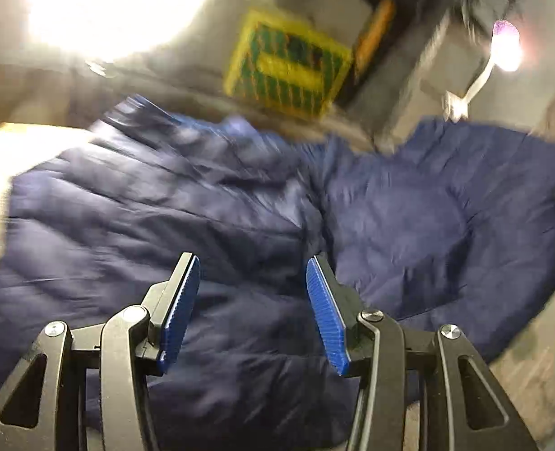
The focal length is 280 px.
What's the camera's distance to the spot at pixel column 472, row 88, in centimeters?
78.4 centimeters.

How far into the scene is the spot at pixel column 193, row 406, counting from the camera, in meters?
0.134 meters.

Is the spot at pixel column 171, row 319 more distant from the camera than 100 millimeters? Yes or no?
No.

